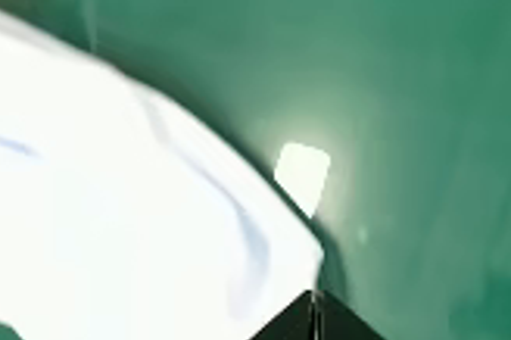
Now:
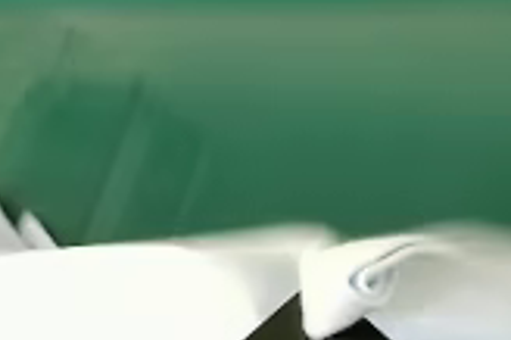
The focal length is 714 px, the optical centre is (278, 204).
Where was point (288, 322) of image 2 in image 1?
on the gripper
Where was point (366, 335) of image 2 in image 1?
on the gripper
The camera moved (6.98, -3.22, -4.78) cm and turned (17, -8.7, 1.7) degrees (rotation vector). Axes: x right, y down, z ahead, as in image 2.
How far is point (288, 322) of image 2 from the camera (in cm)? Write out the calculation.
In image 1: it moves with the camera, so can't triangulate
Estimated depth: about 14.6 cm
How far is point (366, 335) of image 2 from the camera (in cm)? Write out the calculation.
In image 1: it moves with the camera, so can't triangulate
Estimated depth: about 13.8 cm
